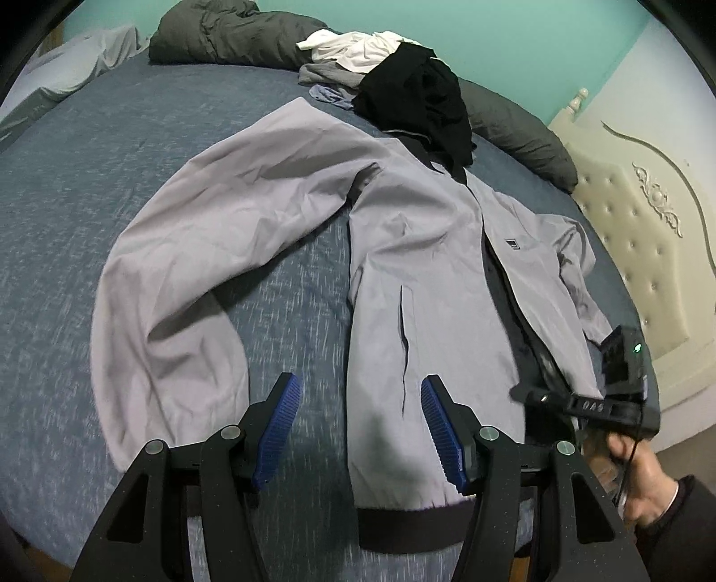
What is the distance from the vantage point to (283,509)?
0.155 m

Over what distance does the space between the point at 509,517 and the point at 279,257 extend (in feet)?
0.885

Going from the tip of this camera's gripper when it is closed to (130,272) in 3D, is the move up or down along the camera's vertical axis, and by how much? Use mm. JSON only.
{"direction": "up", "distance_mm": 57}

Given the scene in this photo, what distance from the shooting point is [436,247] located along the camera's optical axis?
345mm

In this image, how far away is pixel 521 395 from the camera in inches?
11.09

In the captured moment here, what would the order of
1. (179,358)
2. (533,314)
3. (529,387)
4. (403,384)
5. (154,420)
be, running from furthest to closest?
(533,314), (529,387), (403,384), (179,358), (154,420)

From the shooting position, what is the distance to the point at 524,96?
80.8 centimetres

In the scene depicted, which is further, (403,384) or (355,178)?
(355,178)

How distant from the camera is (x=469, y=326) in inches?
12.14

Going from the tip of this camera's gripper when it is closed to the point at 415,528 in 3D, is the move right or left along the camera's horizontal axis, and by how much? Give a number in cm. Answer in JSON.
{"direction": "right", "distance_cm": 4.7}

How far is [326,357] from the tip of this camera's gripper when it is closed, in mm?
114

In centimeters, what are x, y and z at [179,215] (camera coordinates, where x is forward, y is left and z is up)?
(19.0, 15.4, 7.6)

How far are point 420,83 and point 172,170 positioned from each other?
0.549m

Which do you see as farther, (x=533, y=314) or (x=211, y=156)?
(x=533, y=314)

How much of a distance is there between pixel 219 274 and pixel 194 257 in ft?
0.081

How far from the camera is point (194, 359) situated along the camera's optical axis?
0.582 ft

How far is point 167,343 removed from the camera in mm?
162

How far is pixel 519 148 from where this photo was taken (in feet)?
2.722

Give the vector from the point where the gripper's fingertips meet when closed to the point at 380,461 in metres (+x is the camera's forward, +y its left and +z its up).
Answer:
(0.063, -0.017, -0.090)

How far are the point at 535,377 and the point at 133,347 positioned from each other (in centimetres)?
44.3

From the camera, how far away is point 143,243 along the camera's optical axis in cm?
16.5

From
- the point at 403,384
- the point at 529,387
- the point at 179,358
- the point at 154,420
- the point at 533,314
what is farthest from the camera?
the point at 533,314

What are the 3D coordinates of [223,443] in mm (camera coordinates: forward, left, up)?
(67, 40, -41)

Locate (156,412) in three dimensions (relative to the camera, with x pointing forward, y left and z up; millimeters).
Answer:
(140, 139, -74)

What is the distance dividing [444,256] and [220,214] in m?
0.271

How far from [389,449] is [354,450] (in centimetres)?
2.7

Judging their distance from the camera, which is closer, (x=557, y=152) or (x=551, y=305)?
(x=551, y=305)
